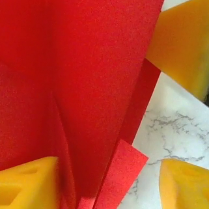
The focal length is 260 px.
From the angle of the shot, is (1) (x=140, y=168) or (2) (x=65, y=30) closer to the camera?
(2) (x=65, y=30)

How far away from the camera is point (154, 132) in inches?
5.32

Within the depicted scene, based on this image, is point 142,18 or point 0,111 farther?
point 0,111

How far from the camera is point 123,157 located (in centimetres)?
12.3

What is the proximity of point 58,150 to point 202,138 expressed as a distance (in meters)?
0.09

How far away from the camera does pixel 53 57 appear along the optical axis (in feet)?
0.33

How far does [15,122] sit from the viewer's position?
9.8cm

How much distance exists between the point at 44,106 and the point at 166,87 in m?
0.07

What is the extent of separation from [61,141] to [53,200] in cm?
2.6

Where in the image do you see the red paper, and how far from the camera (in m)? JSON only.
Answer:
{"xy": [64, 54], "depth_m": 0.092}

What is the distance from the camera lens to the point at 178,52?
83 mm

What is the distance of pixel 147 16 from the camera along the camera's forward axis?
0.214 ft

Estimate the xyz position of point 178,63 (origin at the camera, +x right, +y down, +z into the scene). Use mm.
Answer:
(24, -13, 83)

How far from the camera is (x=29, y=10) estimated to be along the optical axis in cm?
9.3

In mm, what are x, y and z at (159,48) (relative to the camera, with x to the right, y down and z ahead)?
(20, -20, 92)

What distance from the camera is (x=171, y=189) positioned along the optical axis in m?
0.08

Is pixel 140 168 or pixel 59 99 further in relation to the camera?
pixel 140 168
